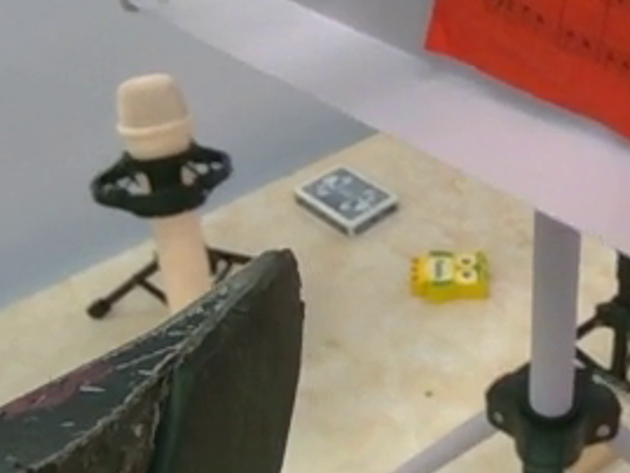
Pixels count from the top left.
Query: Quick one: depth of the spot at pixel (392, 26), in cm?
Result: 34.0 centimetres, roughly.
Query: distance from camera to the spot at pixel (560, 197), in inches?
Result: Approximately 11.3 inches.
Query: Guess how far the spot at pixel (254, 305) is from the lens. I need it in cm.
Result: Looks like 12.3 centimetres.
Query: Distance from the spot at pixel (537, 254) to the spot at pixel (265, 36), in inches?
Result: roughly 5.4 inches
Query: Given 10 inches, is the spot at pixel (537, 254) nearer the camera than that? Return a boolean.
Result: false
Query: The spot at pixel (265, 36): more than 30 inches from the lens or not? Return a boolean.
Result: false
